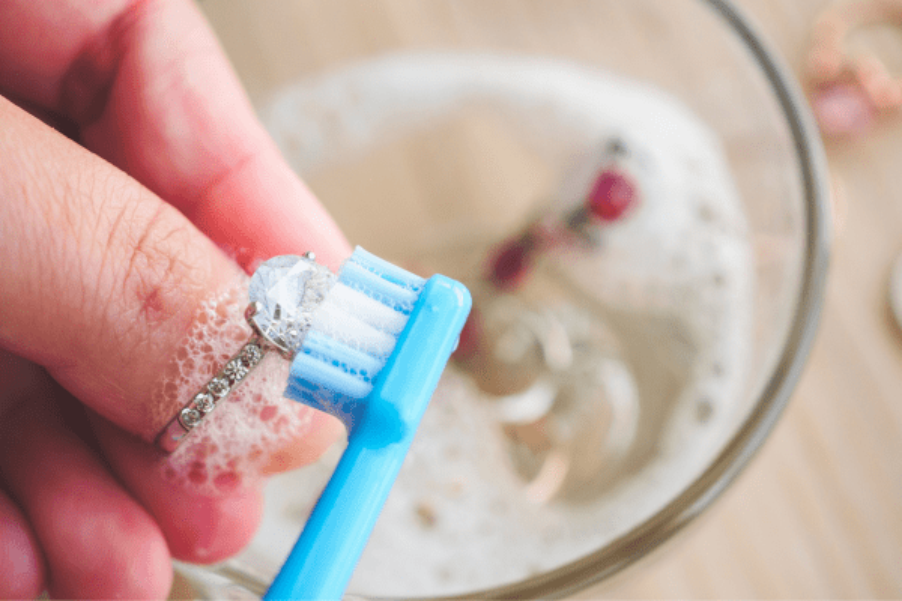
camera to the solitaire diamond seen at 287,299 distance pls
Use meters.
0.07 meters.
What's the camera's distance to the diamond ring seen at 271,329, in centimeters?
7 centimeters.
